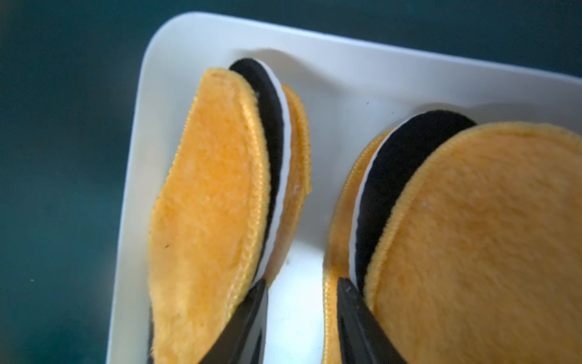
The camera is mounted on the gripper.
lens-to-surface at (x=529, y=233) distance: 8.2 centimetres.
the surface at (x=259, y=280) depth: 8.9 centimetres.
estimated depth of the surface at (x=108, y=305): 16.2 centimetres.
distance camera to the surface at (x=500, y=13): 10.0 centimetres.
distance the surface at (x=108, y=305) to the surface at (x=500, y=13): 30.8 centimetres.
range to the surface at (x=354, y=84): 10.8 centimetres.
